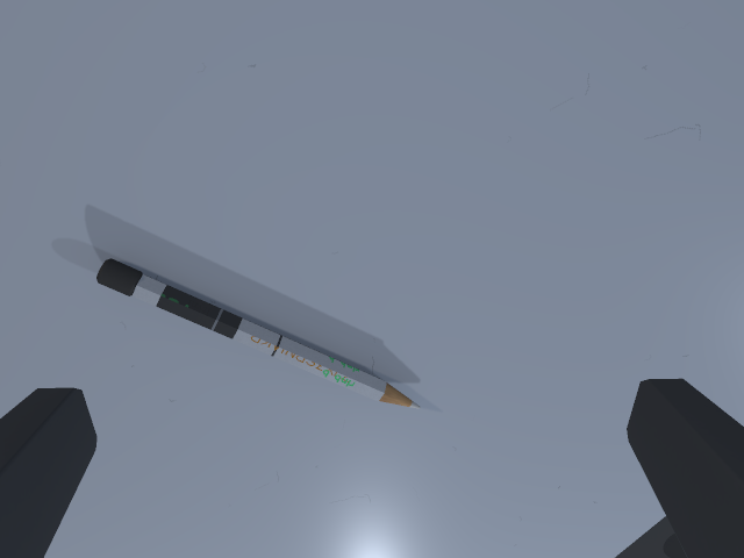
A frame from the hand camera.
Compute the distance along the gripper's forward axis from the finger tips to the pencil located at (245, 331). 8.2 cm
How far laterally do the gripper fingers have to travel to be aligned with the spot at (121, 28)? Left 6.7 cm
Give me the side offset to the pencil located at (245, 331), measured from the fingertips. Left 4.1 cm
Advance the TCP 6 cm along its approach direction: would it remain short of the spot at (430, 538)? Yes
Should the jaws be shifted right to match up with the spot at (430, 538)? Yes
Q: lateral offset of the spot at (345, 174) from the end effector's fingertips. Left 0.5 cm
